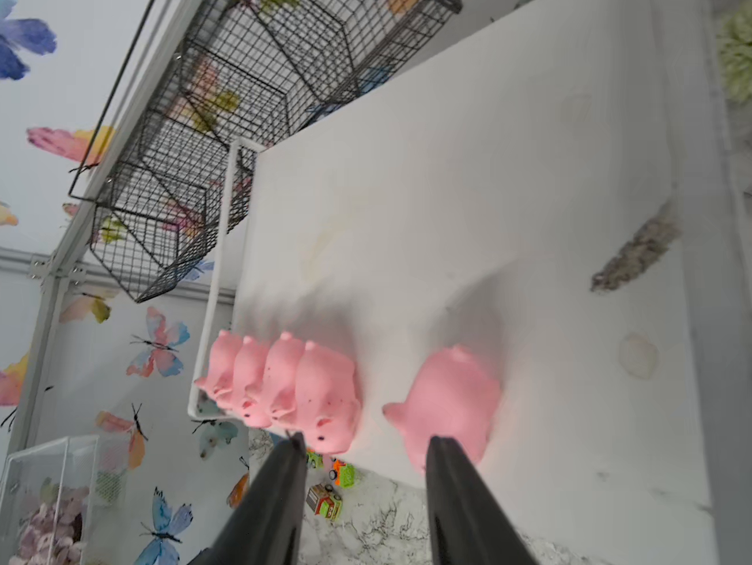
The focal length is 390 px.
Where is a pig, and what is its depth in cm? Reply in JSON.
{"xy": [453, 396], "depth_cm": 13.6}
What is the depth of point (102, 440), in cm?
59.5
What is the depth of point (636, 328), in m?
0.121
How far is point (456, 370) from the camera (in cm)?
14.0
